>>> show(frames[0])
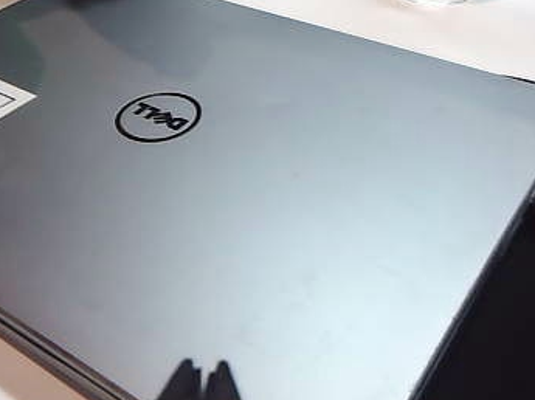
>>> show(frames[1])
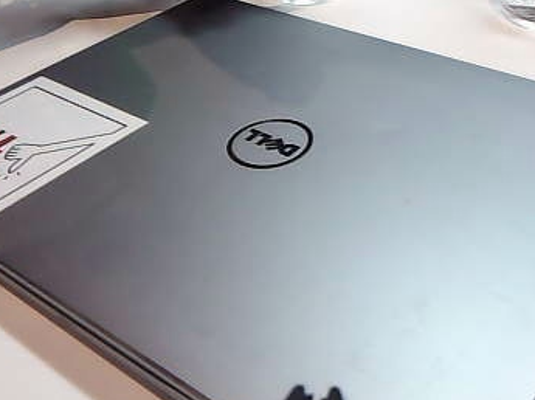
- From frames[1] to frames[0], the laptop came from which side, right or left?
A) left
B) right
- B
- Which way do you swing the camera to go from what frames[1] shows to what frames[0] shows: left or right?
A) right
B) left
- A
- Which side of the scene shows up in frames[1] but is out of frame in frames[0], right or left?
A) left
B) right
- A
